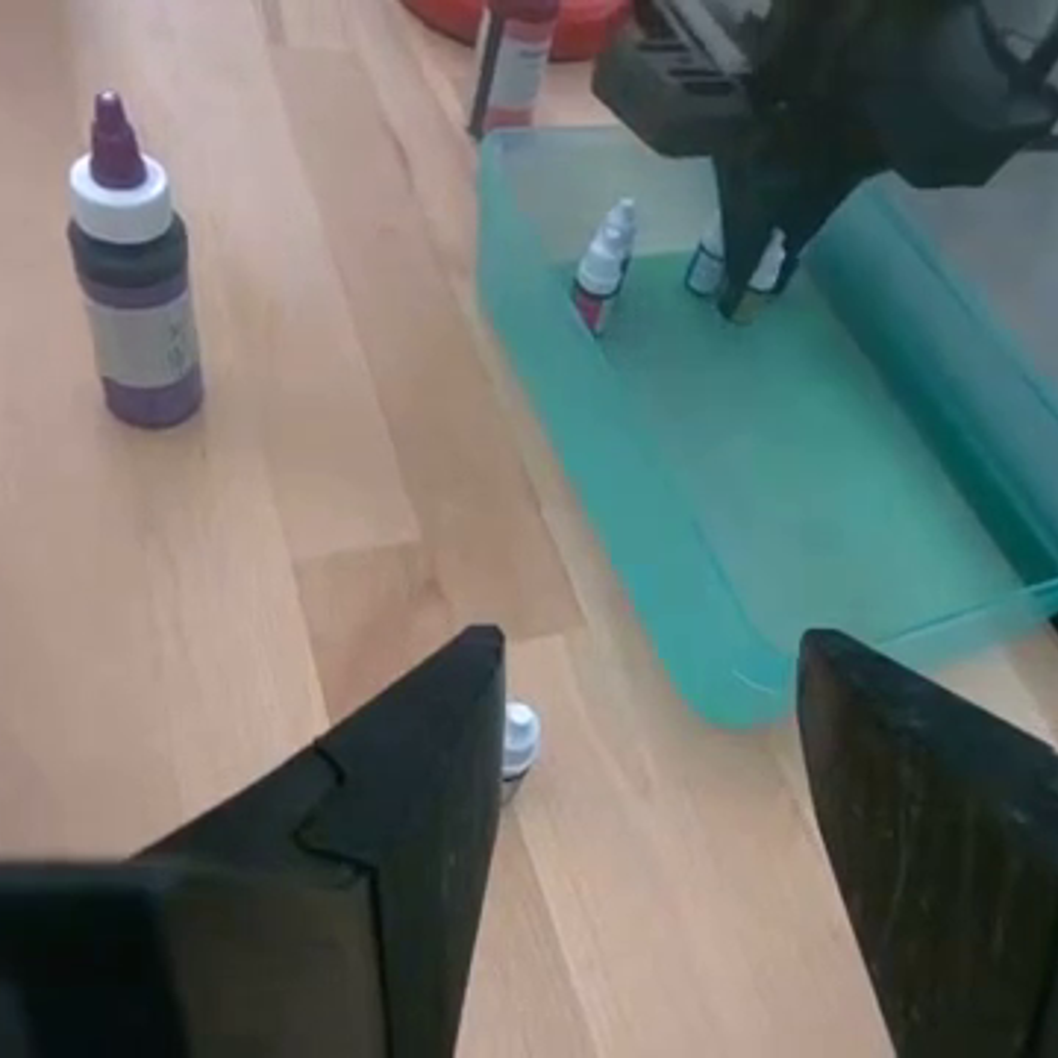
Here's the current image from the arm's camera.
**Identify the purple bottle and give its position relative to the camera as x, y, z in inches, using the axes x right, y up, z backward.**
(-5.1, 3.4, -11.1)

